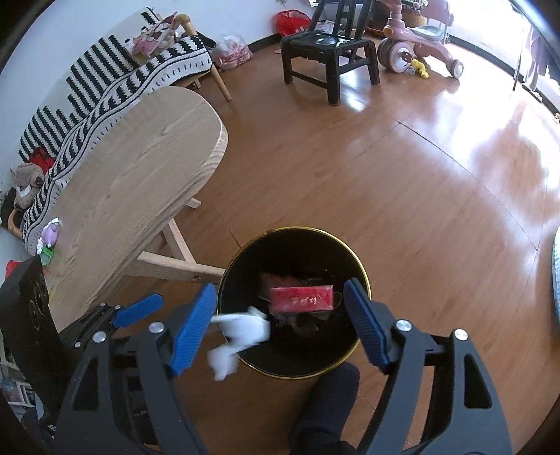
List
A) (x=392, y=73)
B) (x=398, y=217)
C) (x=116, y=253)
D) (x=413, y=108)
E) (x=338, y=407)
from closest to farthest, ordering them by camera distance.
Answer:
(x=116, y=253), (x=338, y=407), (x=398, y=217), (x=413, y=108), (x=392, y=73)

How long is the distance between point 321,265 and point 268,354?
0.227m

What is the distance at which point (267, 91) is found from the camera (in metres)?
1.045

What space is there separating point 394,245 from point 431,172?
1.073 feet

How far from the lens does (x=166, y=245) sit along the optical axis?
466 millimetres

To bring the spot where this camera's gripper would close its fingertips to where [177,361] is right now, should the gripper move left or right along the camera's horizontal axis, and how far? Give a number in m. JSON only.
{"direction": "left", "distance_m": 0.038}

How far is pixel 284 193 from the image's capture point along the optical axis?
711 mm

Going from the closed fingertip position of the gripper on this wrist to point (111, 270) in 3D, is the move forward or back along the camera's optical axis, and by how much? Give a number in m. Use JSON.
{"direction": "forward", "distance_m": 0.055}

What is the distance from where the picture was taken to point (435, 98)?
74.1cm

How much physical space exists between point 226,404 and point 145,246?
0.568 m

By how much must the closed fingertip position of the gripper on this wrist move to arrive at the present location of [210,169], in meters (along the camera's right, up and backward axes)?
(-0.076, 0.099, -0.083)

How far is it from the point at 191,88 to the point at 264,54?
2.299 ft

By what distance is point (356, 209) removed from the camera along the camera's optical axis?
620mm

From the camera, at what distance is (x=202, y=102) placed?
0.279m

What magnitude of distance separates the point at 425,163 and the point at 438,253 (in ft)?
1.103

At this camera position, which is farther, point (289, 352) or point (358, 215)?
point (358, 215)

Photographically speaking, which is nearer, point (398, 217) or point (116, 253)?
point (116, 253)

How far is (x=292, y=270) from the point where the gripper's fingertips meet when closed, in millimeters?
390

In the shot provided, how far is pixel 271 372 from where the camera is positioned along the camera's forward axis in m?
0.265

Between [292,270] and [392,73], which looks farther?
[392,73]

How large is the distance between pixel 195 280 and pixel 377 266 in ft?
1.509

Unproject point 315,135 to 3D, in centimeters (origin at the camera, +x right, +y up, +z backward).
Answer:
(13.6, 37.5, -79.2)

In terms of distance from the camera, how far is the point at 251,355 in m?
0.311

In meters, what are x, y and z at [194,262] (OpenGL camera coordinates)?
(-0.195, -0.075, -0.452)

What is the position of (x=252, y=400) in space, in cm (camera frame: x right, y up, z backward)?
(-8.1, -48.3, -45.8)

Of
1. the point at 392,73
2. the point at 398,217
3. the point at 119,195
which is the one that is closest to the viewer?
the point at 119,195

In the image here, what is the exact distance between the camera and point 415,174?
0.612 meters
